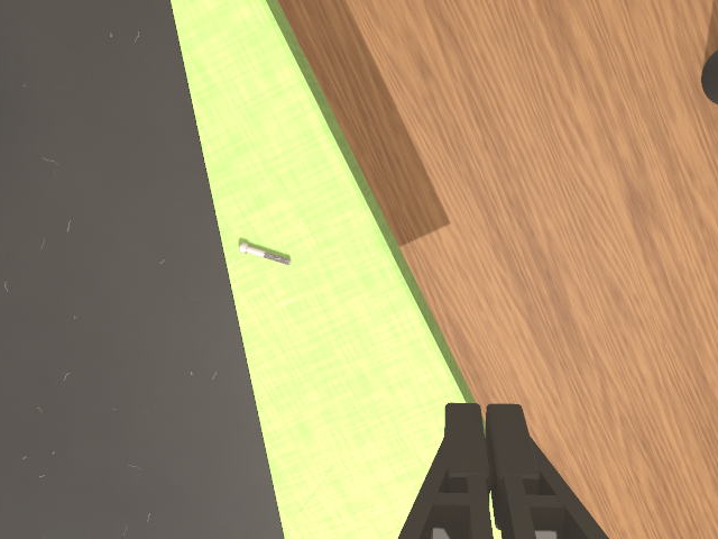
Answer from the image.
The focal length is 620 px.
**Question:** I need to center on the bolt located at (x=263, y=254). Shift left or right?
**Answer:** left

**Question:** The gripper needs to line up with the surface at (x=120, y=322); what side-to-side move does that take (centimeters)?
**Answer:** left by 15.7 cm

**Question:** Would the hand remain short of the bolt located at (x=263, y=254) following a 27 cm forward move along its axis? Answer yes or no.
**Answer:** no

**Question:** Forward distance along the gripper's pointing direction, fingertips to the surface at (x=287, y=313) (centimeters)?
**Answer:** 15.2 cm

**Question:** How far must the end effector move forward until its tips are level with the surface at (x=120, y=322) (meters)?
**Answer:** 0.152 m

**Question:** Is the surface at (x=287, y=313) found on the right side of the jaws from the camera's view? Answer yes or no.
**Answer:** no

